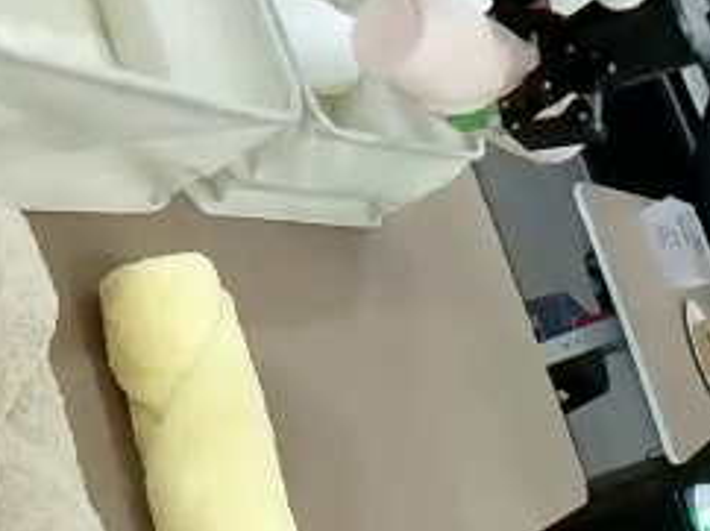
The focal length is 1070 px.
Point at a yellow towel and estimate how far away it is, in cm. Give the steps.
Location: (171, 330)
Endpoints: (145, 461), (270, 428)
Size in pixels = sqrt((270 - 145)**2 + (461 - 428)**2) = 129 px
Actual size ~ 7.3 cm
Distance from the camera = focal length * actual size / size in pixels = 1070 * 7.3 / 129 = 60.6 cm
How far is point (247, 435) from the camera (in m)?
0.592
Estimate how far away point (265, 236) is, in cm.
81.6
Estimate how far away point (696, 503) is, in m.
1.980
